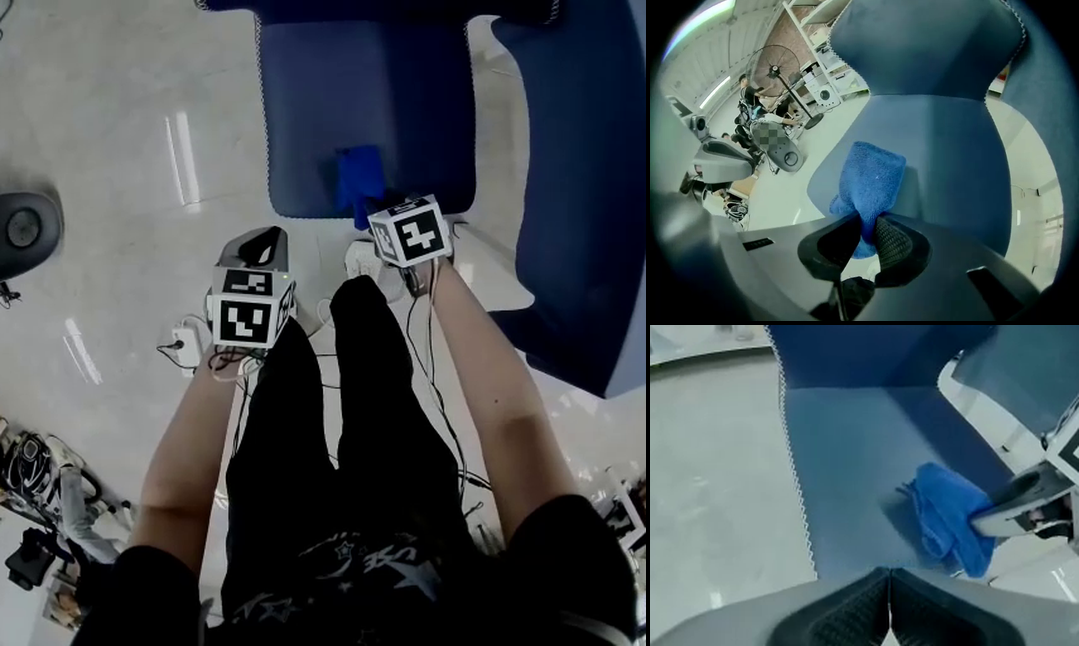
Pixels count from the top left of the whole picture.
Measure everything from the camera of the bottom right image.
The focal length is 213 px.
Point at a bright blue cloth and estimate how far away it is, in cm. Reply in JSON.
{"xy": [947, 515], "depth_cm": 23.7}
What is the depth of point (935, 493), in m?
0.249
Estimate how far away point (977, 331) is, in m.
0.410
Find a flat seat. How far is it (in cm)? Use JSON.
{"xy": [861, 461], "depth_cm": 31.4}
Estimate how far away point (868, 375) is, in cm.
41.8
